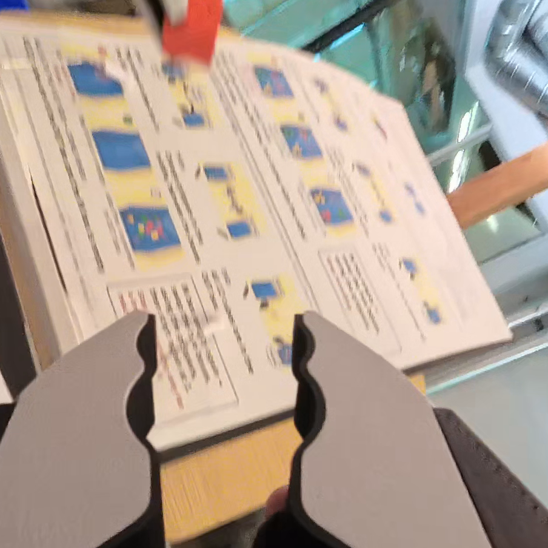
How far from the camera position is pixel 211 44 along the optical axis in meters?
0.197

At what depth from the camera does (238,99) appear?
0.384 meters

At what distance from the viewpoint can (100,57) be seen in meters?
0.344

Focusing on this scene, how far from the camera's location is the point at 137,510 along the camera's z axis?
66 mm

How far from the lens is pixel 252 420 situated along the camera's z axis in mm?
264

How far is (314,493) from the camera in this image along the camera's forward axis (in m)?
0.072

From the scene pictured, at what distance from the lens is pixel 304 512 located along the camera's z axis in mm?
68

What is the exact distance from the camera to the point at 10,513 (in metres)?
0.063

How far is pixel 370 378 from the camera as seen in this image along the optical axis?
10.1cm
